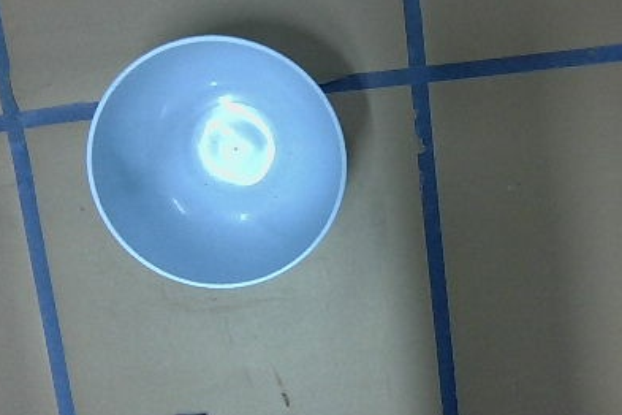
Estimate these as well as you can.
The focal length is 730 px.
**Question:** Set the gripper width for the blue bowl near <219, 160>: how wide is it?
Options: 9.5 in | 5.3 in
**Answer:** 5.3 in

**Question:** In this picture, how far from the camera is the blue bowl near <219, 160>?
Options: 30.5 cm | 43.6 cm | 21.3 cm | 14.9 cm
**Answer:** 43.6 cm

